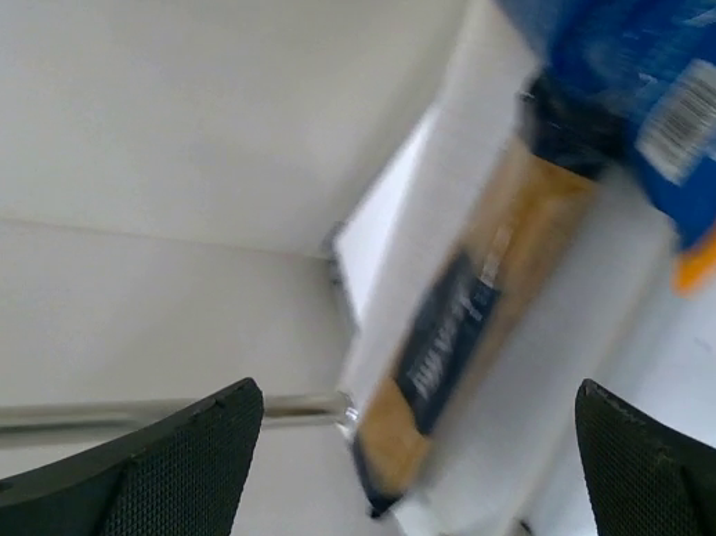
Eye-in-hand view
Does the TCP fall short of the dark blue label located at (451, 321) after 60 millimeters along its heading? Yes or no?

yes

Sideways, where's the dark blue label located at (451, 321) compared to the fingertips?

0.5 inches to the right

